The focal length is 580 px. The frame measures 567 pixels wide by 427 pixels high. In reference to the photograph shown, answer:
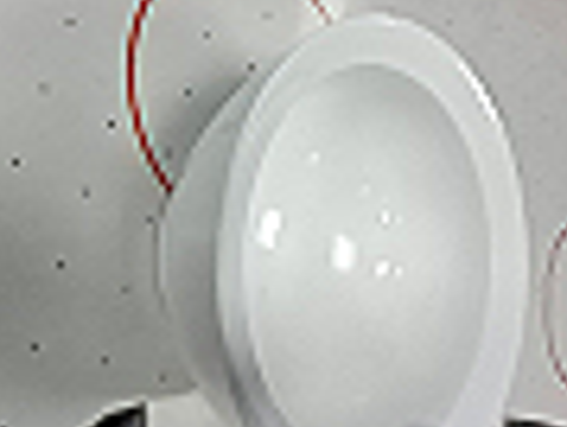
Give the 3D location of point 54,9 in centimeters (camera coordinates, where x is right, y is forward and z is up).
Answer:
(-7.4, 17.9, 6.6)

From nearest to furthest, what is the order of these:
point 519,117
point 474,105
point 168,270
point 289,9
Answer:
1. point 168,270
2. point 474,105
3. point 289,9
4. point 519,117

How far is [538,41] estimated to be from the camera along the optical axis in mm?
421

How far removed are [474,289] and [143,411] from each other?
0.147 m

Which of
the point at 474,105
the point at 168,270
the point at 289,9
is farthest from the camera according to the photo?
the point at 289,9

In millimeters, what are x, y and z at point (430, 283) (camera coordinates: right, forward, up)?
(56, 231, -27)

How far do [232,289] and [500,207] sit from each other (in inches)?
5.06

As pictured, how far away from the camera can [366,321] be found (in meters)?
0.231

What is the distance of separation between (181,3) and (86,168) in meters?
0.075

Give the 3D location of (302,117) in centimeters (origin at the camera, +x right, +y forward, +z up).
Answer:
(0.6, 20.3, 3.4)

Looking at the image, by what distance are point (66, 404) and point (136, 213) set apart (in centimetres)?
6.6

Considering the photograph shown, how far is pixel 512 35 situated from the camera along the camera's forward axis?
0.397 meters

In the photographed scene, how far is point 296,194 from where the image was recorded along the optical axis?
0.742 feet

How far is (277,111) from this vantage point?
14.5 cm

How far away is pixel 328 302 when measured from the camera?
0.763 ft

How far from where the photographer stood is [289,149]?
21.5cm

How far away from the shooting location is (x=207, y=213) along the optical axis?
146 millimetres

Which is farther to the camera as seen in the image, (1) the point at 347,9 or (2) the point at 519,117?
(2) the point at 519,117

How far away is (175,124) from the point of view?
21.0cm

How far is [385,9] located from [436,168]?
0.392 ft

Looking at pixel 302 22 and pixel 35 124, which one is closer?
pixel 35 124

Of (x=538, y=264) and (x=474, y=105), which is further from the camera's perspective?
(x=538, y=264)

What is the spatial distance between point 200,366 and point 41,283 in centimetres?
5.9
